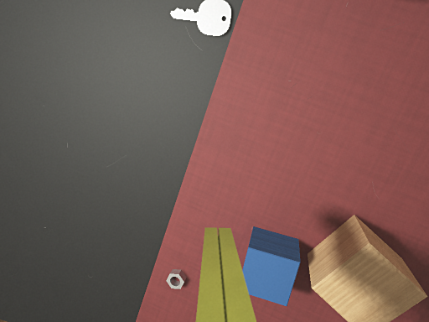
range to the cube located at (271, 265) = 25 cm
relative depth the nut located at (175, 282) wrt the key located at (209, 17) = 6 cm
the spot at (28, 264) vs the spot at (156, 49) depth delta = 9 cm
closest between the spot at (328, 191) and the spot at (62, 193) = the spot at (328, 191)
depth of the spot at (107, 234) = 33 cm
3D distance between the nut located at (175, 282) and the cube located at (271, 265) = 11 cm
d(the spot at (328, 191), the key located at (209, 17)) = 17 cm
camera range to the spot at (52, 253) = 35 cm
